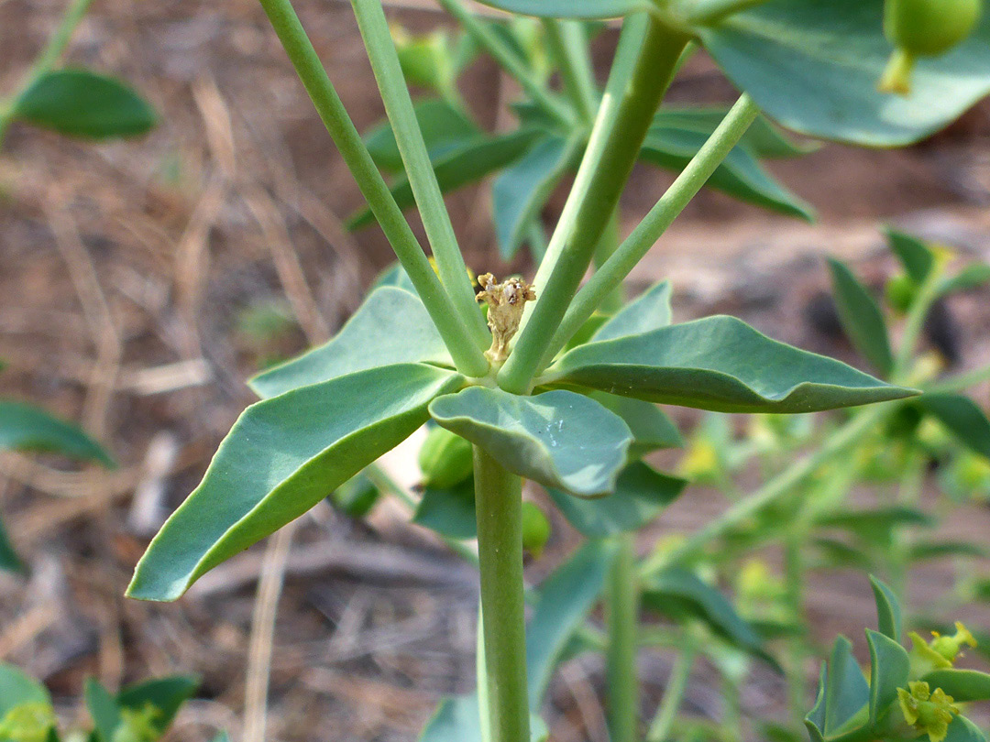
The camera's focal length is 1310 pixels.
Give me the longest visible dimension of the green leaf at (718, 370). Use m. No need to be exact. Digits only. 0.03
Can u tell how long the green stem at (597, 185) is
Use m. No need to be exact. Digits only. 0.03
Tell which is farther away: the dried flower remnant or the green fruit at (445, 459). green fruit
